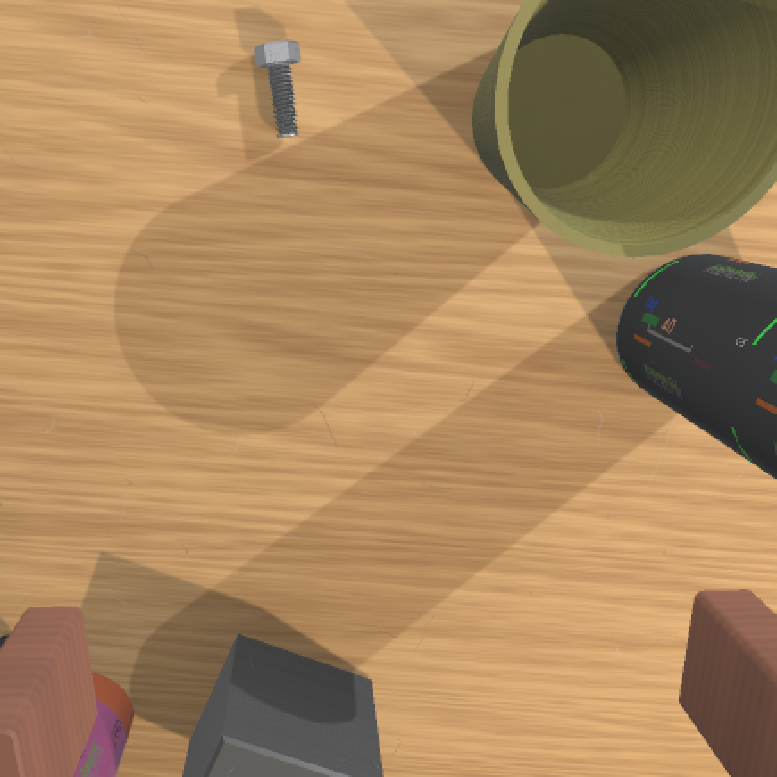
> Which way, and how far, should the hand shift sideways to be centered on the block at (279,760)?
About 2.4 centimeters left, I think.
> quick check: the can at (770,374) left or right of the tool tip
Right, no doubt.
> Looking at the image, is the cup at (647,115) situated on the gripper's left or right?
Right, that's it.
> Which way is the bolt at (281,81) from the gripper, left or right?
The answer is left.
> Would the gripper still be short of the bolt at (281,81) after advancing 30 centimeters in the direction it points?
no
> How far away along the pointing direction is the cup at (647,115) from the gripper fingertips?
The cup at (647,115): 14.3 centimeters.
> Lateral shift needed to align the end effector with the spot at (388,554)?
It comes to 1.8 centimeters right.
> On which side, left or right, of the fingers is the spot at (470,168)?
Confirmed: right.
